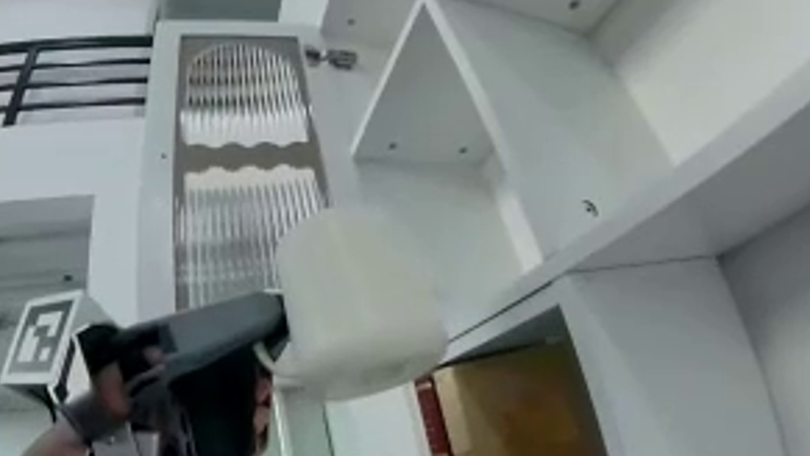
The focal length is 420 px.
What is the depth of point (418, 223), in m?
0.607
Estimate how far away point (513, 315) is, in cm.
31.5
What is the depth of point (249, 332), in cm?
24.3
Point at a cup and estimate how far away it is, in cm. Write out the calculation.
Position in the image: (352, 296)
Edge pixels: (284, 300), (437, 304)
Span in pixels = √((437 - 284)² + (304 - 300)²) = 153 px
Actual span ≈ 8.6 cm
Distance from the camera = focal length · actual span / span in pixels = 420 · 8.6 / 153 = 23.6 cm
